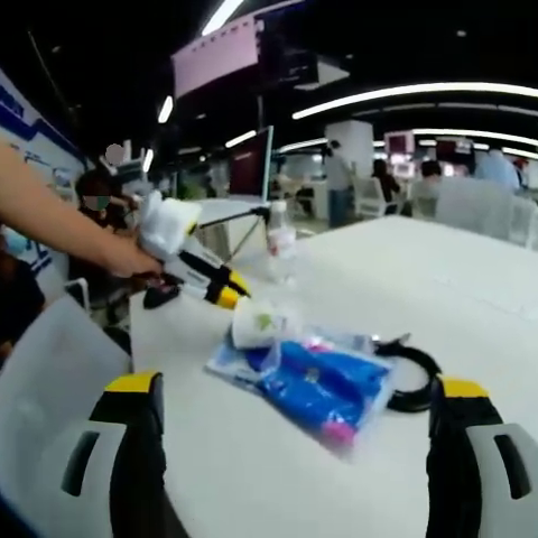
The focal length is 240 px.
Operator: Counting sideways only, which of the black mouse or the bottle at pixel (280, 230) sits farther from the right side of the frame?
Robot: The black mouse
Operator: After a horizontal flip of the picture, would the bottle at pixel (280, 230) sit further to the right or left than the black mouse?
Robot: Left
